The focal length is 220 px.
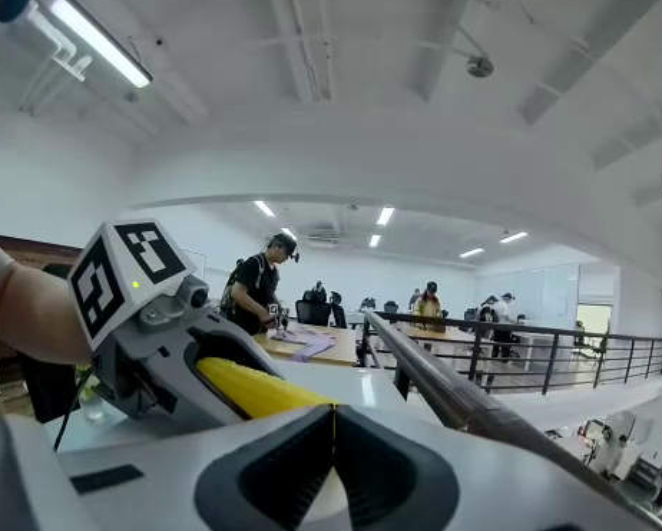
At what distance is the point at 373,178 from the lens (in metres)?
2.094

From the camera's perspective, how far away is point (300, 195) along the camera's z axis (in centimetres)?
217.0

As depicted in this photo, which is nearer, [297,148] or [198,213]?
[297,148]

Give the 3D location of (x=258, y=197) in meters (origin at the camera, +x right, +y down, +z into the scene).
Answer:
(-0.773, -0.739, 2.254)

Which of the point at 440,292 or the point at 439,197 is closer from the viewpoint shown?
the point at 439,197

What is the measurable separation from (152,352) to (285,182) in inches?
89.46

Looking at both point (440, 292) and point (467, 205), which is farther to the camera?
point (440, 292)

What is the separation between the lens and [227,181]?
2.255 m

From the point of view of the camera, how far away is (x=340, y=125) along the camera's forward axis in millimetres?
2191

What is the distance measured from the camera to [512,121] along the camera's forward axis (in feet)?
6.539

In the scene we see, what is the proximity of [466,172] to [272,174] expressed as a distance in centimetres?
204.8

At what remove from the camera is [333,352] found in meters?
1.384

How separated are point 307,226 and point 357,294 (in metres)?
1.939

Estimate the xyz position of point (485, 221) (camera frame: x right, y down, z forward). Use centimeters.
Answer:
(161.5, -50.0, 199.3)

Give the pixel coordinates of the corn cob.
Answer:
[255,388]

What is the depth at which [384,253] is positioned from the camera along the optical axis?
479.1 cm

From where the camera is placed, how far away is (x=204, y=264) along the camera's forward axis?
4268mm

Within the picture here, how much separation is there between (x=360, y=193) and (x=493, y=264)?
477.5 cm
